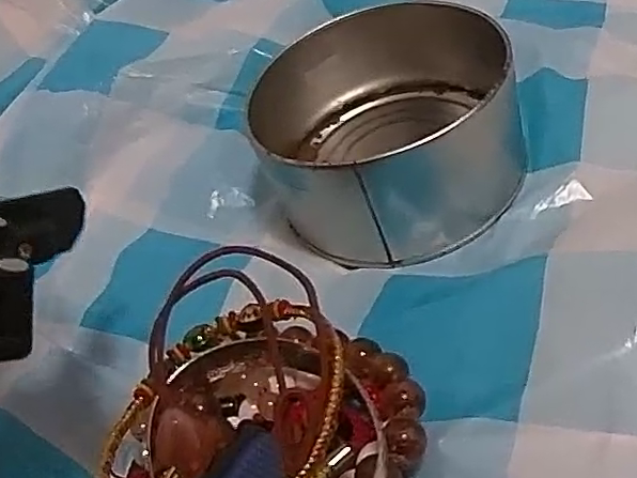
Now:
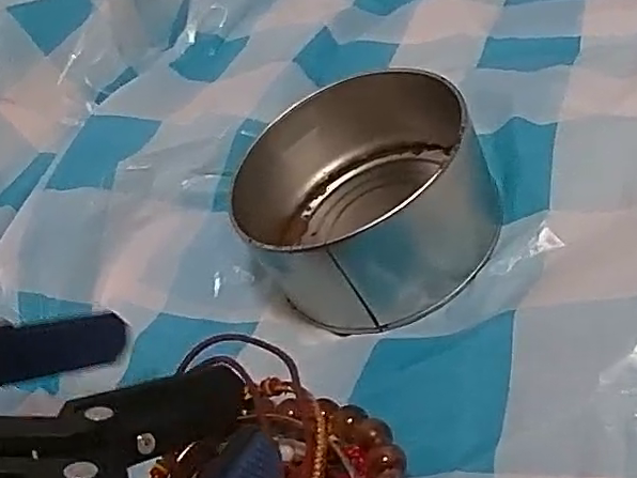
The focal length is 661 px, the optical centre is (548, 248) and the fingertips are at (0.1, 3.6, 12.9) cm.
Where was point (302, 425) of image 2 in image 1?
[316, 352]
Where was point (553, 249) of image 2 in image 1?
[580, 201]
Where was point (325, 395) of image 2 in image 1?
[337, 325]
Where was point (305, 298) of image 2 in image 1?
[311, 225]
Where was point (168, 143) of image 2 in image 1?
[175, 54]
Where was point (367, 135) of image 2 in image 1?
[390, 67]
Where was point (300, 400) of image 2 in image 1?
[314, 325]
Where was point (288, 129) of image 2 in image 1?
[312, 49]
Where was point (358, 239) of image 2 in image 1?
[386, 163]
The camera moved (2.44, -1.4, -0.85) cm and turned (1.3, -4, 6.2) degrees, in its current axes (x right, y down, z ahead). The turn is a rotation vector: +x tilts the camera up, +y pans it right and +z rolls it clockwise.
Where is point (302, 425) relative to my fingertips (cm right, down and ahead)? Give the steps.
Same point in image 1: (316, 352)
Lens distortion: too large to triangulate
Depth ≈ 17.6 cm
Right of the camera ≈ -7.1 cm
Down from the camera ≈ 5.1 cm
Offset = (right, down, depth) - fingertips = (-7.1, 5.1, 17.6) - (0.1, 3.6, 12.9) = (-7.2, 1.5, 4.7) cm
Between the fingers? no
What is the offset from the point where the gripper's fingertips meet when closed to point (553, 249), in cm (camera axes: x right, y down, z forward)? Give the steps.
Same point in image 1: (580, 201)
Lens distortion: small
Corrected for the turn = (580, 201) rotated by (-1.3, 4, -6.2) degrees = (622, 210)
Shift in x = 622 - 553 = 69 px
Pixels from centre = 622 - 548 = 74 px
Depth = (focal length · move right - pixels from centre · move ahead) / shift = (661 · 2.44 - 74 · (-0.85)) / 69 = (1612.84 - (-62.9)) / 69 = 1675.74 / 69 = 24.3 cm
Right of the camera = (x - centre x) · depth / focal length = (553 - 548) · 24.3 / 661 = 0.2 cm
Down from the camera = (y - centre y) · depth / focal length = (249 - 248) · 24.3 / 661 = 0.0 cm
Offset = (right, down, depth) - fingertips = (0.2, 0.0, 24.3) - (0.1, 3.6, 12.9) = (0.1, -3.6, 11.4) cm
Between the fingers? no
